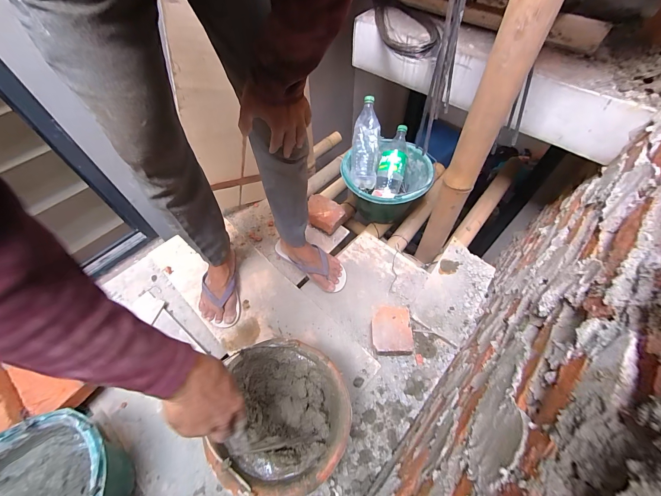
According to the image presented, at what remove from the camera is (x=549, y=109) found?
625 mm

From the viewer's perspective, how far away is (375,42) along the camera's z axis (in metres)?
0.83

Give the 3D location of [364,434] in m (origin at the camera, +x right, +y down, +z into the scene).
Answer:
(0.073, 0.403, 0.606)

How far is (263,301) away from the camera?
2.618ft

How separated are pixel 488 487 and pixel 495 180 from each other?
102.2cm

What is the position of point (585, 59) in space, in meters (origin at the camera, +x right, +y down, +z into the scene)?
(0.556, -0.410, 0.611)

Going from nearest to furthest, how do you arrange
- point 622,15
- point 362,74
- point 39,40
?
point 39,40, point 622,15, point 362,74

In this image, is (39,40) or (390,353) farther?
(390,353)

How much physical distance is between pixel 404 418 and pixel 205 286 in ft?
1.98

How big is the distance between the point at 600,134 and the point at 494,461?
0.70m

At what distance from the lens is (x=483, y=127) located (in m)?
0.52

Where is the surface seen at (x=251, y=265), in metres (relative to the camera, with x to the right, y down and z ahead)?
(-0.241, 0.054, 0.857)

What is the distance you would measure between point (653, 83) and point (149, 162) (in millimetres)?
940

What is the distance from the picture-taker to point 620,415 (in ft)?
0.58

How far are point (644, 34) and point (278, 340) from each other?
1020mm

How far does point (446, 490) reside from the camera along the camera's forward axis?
297 mm

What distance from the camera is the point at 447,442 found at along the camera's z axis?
35.5cm

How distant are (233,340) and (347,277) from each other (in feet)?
1.18

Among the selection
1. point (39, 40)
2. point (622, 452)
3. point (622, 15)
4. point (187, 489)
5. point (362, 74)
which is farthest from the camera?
point (362, 74)

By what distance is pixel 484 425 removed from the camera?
316 millimetres

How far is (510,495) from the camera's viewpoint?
0.692 ft

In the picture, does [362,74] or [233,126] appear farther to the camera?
[362,74]
